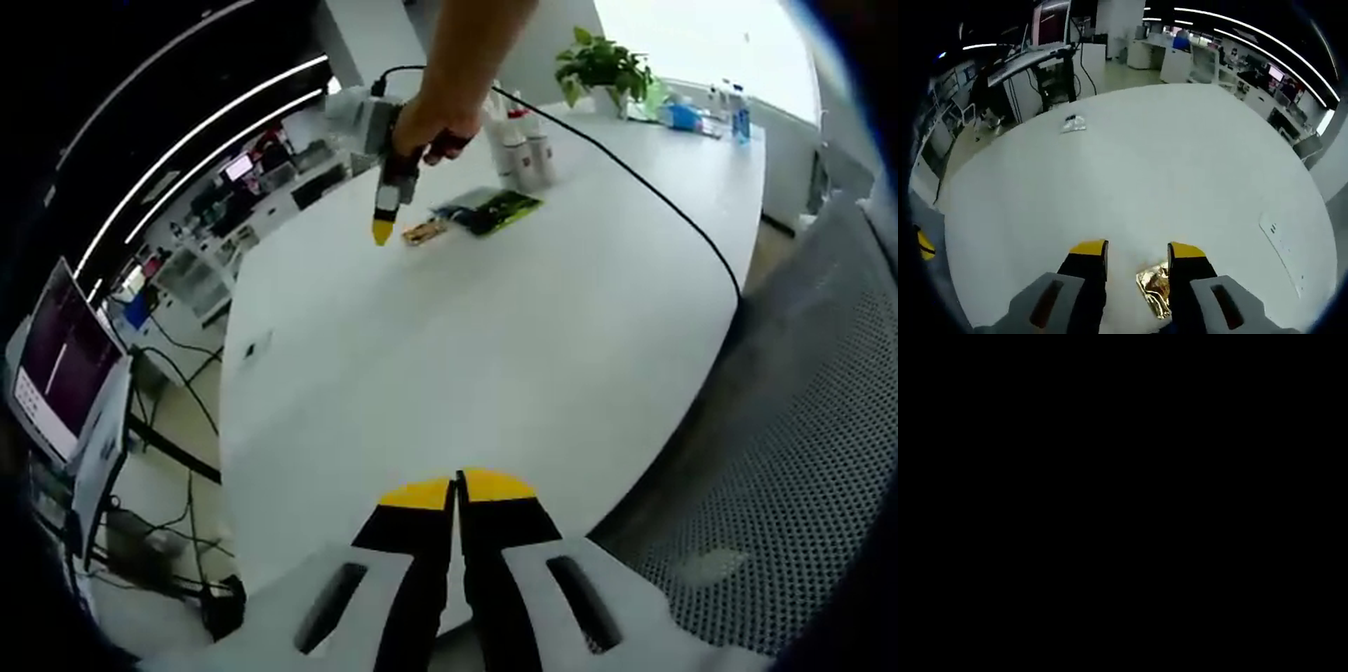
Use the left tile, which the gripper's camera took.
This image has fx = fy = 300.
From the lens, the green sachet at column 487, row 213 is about 39 cm away.
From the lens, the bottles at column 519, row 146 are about 36 cm away.
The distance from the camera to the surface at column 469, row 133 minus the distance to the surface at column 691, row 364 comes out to 8 cm.
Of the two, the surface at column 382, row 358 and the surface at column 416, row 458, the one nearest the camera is the surface at column 416, row 458.
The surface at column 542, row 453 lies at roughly 17 cm from the camera.
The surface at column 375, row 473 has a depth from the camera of 19 cm.
